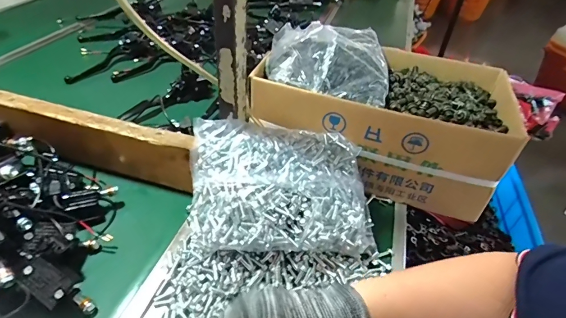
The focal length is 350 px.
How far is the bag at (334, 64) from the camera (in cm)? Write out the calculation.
Opposite edges: (271, 47), (388, 74)
Physical size ≈ 19.4 cm
Size in pixels = sqrt((388 - 271)^2 + (74 - 47)^2) = 120 px
Depth = focal length * physical size / size in pixels = 350 * 19.4 / 120 = 56.6 cm
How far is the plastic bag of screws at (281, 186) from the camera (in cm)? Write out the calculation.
Opposite edges: (188, 214), (370, 216)
Physical size ≈ 24.7 cm
Size in pixels = sqrt((370 - 188)^2 + (216 - 214)^2) = 182 px
Depth = focal length * physical size / size in pixels = 350 * 24.7 / 182 = 47.5 cm
